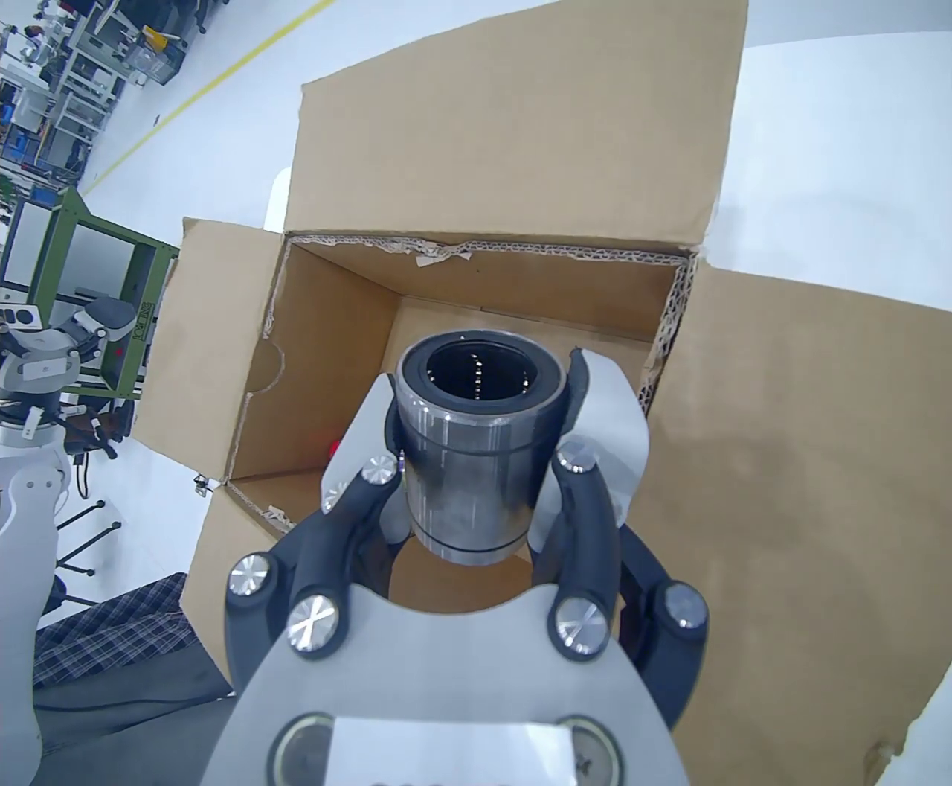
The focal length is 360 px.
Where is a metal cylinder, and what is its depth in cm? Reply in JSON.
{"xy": [477, 453], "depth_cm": 9.3}
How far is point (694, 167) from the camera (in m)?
0.142
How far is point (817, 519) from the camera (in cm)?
11.9
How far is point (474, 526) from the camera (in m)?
0.108
